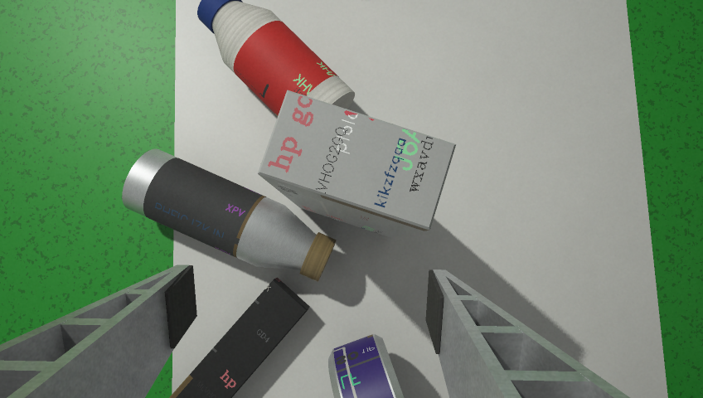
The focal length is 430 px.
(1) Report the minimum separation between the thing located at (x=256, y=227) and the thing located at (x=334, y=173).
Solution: roughly 0.4 cm
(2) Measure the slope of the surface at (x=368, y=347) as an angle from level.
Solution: roughly 72 degrees
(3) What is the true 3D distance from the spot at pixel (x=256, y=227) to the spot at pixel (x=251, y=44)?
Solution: roughly 11.6 cm
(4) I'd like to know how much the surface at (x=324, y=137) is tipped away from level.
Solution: roughly 0 degrees
